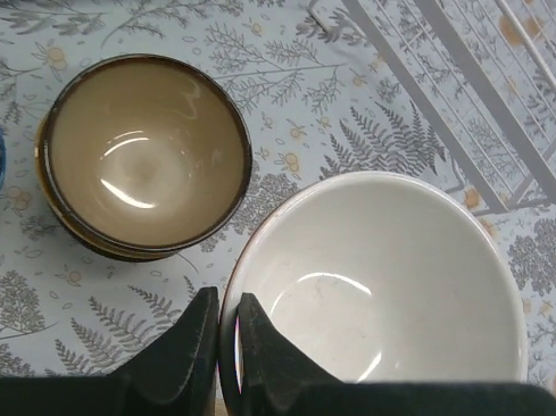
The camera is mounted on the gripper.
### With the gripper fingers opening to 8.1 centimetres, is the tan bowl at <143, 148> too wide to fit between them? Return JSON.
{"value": true}

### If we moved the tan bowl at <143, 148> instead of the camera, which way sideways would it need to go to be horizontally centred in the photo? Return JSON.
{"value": "right"}

